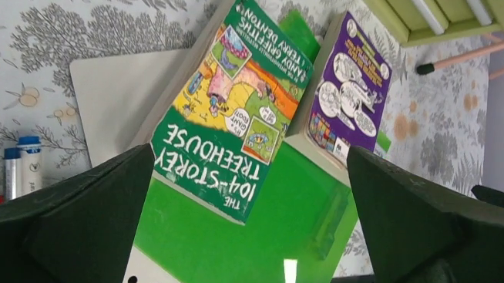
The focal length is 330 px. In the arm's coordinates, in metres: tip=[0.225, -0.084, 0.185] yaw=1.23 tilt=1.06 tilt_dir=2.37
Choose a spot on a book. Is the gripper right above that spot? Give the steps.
Book: at (216, 122)
Where the gripper would land: (129, 137)
Error right in the image ≈ 0.067 m
Error up in the image ≈ 0.014 m
Image right, in the arm's axes = (cos(yaw), sin(yaw)) = (cos(1.23), sin(1.23)) = (0.334, 0.942)
Image up, in the arm's axes = (-sin(yaw), cos(yaw)) = (-0.942, 0.334)
Move = error right × image right + error up × image up = 0.067 × (0.334, 0.942) + 0.014 × (-0.942, 0.334) = (0.009, 0.068) m
Goal = tip + move = (0.225, -0.084) + (0.009, 0.068) = (0.234, -0.016) m
Distance to move = √(0.009² + 0.068²) = 0.069 m
Lined up (within 0.02 m)? 0.069 ≥ 0.02, so no
